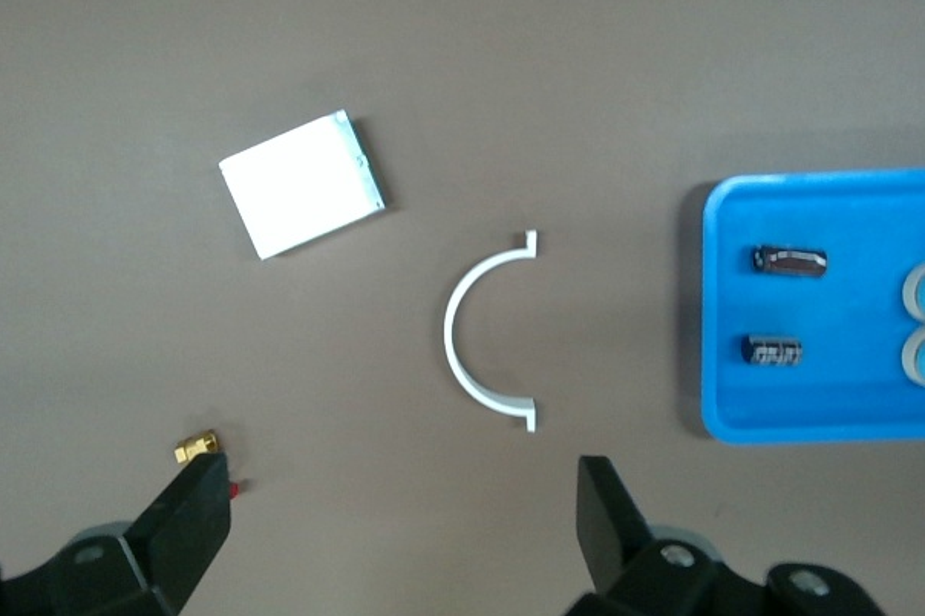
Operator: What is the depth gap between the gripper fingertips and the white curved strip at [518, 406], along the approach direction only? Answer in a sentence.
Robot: The white curved strip at [518, 406] lies ahead of the gripper tips, along the gripper axis, by 423 mm.
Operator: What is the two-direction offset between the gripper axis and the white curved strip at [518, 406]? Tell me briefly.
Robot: Shift 88 mm right and 119 mm down.
